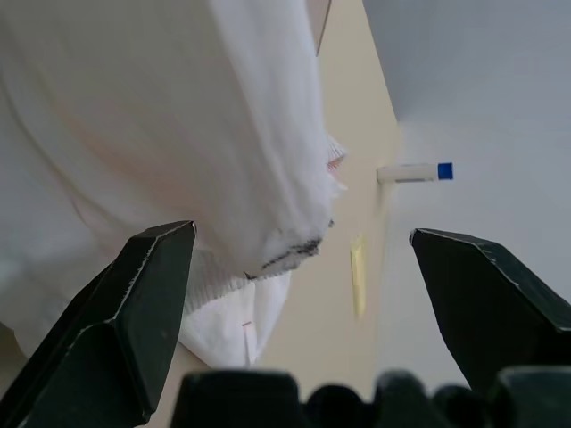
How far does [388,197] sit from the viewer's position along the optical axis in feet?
2.305

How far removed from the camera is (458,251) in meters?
0.078

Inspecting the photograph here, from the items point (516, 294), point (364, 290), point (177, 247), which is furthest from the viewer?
point (364, 290)

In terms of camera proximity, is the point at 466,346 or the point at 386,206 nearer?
the point at 466,346

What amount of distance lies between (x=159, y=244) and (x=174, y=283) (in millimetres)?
13

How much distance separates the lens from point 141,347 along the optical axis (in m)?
0.062

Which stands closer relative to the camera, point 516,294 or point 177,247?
point 516,294

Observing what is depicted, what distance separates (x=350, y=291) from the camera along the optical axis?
1.541 feet

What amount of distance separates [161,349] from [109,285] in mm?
19

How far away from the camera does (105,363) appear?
0.058 metres

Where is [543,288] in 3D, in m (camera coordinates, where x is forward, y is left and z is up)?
(0.062, -0.047, -0.013)

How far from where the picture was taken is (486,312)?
0.228 feet

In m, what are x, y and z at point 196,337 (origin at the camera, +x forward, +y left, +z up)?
(0.158, 0.038, -0.056)

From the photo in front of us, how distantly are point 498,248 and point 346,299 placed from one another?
40.2 cm

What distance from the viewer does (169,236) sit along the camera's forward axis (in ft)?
0.261

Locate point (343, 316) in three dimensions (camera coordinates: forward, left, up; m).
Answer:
(0.446, -0.079, -0.130)

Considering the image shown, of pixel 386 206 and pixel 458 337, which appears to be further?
pixel 386 206

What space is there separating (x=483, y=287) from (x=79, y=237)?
0.111 meters

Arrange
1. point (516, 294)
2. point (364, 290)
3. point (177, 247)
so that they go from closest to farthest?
point (516, 294), point (177, 247), point (364, 290)

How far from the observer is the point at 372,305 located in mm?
573

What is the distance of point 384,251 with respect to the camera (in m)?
0.658

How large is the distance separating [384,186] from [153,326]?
0.660 metres
